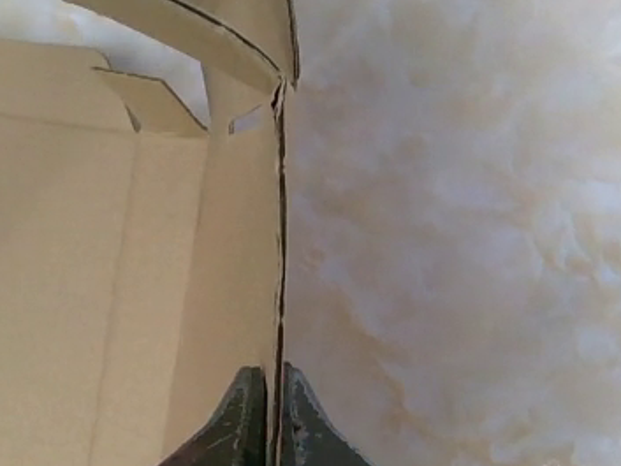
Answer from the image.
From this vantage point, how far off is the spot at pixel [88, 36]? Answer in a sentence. Along the camera's viewing axis, the spot at pixel [88, 36] is 0.28 metres out.
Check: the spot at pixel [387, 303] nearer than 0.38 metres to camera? Yes.
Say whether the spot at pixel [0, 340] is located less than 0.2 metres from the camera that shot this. No.
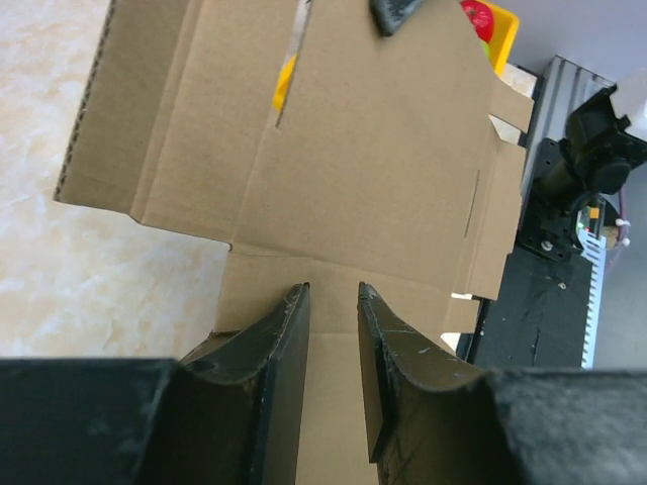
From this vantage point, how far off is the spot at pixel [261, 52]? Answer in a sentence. Along the camera's viewing axis, the spot at pixel [261, 52] is 0.12 metres out.
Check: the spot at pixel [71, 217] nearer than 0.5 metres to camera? Yes.
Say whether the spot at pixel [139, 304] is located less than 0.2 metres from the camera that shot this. No.
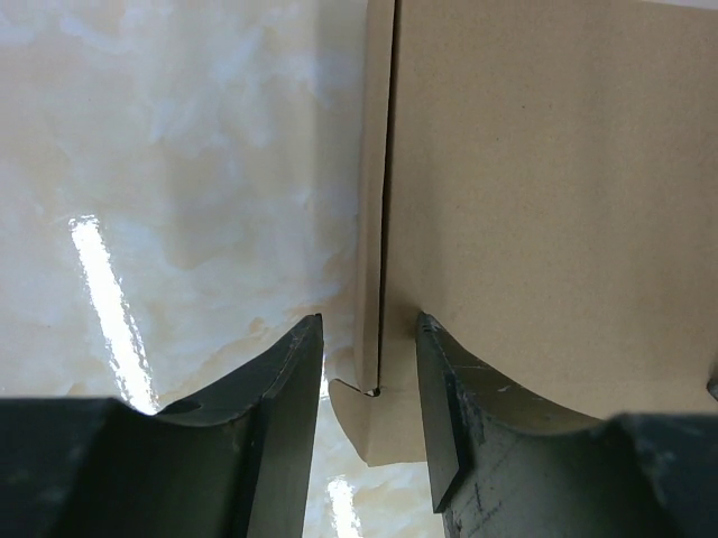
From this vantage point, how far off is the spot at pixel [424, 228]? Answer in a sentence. Along the camera's viewing axis, the spot at pixel [424, 228] is 0.15 metres out.
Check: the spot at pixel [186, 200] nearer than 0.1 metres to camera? No.
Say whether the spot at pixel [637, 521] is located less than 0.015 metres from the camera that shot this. No.
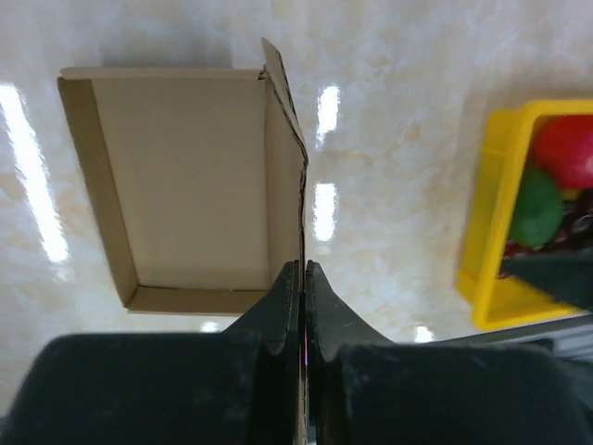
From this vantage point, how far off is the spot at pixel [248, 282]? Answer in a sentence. Along the camera's viewing axis, the spot at pixel [248, 282] is 0.35 metres out.
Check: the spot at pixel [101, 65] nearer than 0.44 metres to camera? Yes.
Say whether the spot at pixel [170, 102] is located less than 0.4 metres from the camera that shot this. Yes.
